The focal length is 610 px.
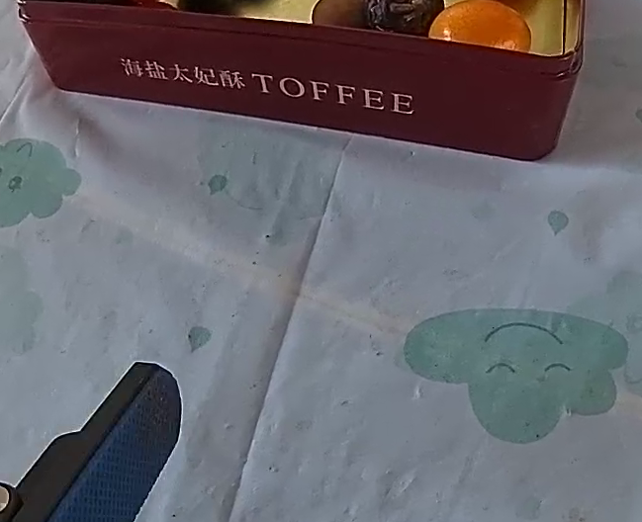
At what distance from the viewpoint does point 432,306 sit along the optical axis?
194 millimetres

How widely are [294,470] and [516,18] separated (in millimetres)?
182

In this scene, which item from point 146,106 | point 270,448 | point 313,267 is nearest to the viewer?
point 270,448

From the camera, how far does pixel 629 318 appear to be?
182 mm

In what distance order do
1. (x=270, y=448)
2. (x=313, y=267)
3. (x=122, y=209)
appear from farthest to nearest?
(x=122, y=209) → (x=313, y=267) → (x=270, y=448)

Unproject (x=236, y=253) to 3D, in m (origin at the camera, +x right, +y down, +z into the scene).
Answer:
(-0.029, -0.002, 0.211)

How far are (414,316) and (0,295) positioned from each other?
0.156 m

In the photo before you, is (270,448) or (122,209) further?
(122,209)

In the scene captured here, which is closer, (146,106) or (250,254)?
(250,254)

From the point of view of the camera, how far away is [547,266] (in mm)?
195

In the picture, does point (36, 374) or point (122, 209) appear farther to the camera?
point (122, 209)

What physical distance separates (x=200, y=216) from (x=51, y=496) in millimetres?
154

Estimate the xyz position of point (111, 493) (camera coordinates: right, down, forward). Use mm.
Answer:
(-34, 37, 87)

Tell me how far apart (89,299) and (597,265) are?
17.8 cm

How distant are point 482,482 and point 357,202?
10.4 centimetres

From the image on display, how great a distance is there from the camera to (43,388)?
7.66 inches

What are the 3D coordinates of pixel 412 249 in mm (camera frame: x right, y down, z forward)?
(31, -4, 204)

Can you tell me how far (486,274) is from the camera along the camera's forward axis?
0.196m

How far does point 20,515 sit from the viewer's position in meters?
0.070

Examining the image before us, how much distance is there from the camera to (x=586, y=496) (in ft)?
0.519

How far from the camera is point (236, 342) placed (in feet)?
0.641

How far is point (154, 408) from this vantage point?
4.11 inches

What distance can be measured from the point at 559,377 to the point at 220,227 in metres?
0.126
